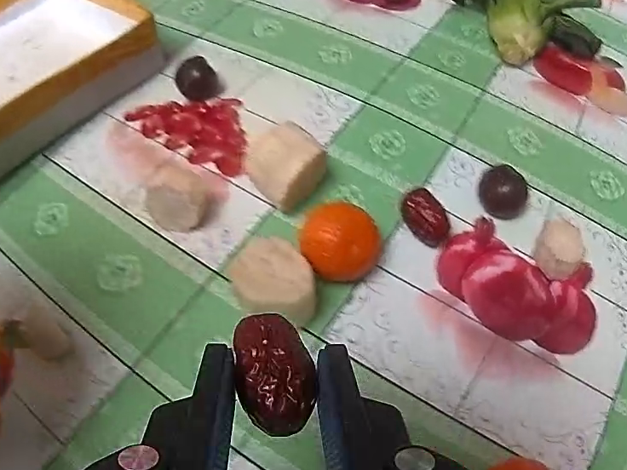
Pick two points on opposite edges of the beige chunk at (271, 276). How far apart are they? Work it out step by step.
Physical span ~ 3.6 cm
Edge pixels: (229, 265), (315, 288)
Span in pixels = sqrt((315 - 229)**2 + (288 - 265)**2) = 89 px
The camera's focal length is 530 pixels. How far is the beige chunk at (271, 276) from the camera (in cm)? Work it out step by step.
Distance = focal length * physical span / span in pixels = 530 * 3.6 / 89 = 21.4 cm
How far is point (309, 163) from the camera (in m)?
0.242
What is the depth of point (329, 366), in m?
0.111
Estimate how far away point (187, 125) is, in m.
0.304
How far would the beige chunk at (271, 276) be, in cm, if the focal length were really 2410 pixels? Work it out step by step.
Distance = focal length * physical span / span in pixels = 2410 * 3.6 / 89 = 97.5 cm
